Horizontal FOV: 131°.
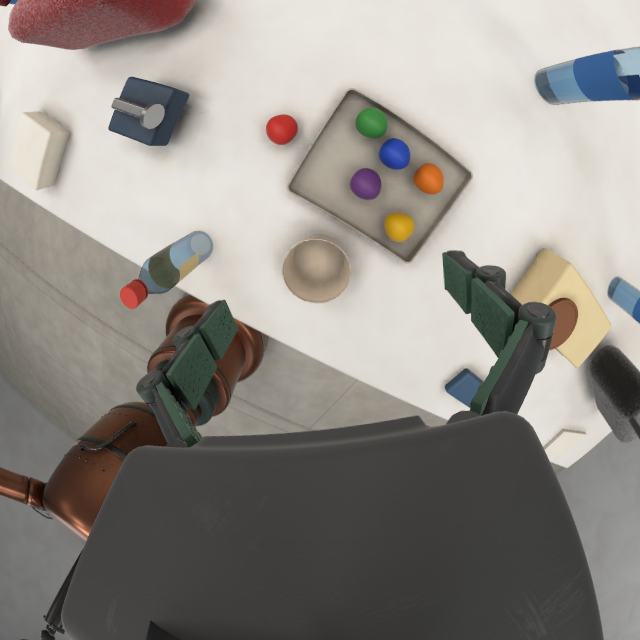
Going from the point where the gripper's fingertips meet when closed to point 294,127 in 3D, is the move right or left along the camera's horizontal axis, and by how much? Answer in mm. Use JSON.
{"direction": "left", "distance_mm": 42}

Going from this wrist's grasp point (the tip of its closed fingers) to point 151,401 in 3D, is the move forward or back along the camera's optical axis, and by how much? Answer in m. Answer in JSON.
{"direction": "back", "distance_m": 0.061}

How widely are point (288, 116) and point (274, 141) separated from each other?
0.134ft

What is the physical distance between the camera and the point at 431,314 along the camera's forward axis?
479 mm

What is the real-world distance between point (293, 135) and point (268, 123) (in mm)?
38

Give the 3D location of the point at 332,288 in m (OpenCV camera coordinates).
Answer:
(0.019, -0.049, 0.434)

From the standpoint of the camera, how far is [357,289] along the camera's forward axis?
464mm

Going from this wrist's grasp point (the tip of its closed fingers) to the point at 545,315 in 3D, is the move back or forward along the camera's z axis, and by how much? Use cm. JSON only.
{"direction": "back", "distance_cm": 9.1}

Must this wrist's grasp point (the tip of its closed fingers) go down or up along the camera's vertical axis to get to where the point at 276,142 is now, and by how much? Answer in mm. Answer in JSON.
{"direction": "up", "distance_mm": 222}

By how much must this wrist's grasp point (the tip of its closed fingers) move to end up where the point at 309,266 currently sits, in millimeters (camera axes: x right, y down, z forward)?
(-25, -69, 276)

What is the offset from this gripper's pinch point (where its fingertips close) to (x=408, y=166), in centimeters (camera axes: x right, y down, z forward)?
(12.1, -20.7, 18.3)

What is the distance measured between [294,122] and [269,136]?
3.9 cm

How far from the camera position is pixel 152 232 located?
424mm

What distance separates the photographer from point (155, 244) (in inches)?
17.15

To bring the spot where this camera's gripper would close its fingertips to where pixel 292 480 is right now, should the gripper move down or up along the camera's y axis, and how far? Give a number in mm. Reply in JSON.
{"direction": "down", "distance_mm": 43}

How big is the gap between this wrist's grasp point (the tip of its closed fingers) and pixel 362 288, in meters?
0.302

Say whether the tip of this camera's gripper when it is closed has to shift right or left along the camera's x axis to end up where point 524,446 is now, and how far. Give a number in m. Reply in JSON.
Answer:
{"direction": "right", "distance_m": 0.024}

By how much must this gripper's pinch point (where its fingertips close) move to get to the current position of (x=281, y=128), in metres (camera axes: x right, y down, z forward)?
(-0.058, -0.232, 0.133)

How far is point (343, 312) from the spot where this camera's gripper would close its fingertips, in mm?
320

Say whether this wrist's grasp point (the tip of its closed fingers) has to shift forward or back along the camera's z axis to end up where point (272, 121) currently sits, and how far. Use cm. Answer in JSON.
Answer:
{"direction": "forward", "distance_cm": 12.9}
